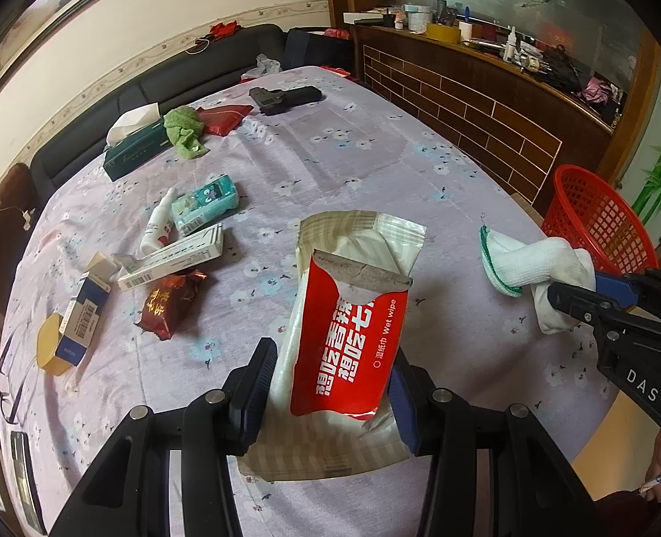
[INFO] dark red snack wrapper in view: YES
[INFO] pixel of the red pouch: [223, 115]
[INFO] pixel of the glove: [526, 263]
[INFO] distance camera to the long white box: 203 mm
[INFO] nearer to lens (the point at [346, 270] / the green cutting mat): no green cutting mat in this image
